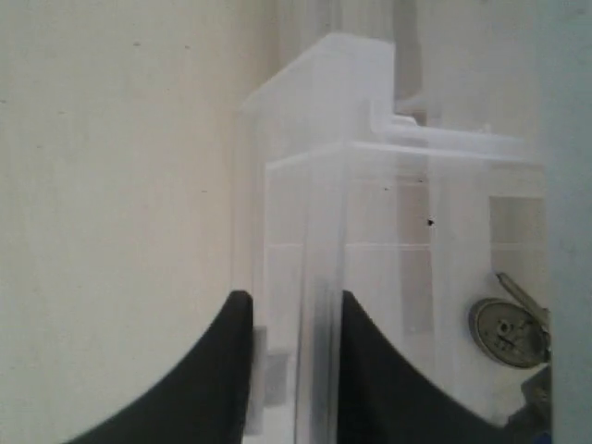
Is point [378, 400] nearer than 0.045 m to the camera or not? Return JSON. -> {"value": false}
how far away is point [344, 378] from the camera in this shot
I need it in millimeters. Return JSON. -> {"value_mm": 81}
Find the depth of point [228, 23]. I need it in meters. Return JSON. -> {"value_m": 0.314}
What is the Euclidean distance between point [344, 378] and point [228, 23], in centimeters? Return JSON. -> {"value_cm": 28.4}
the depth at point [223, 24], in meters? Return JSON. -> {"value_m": 0.312}
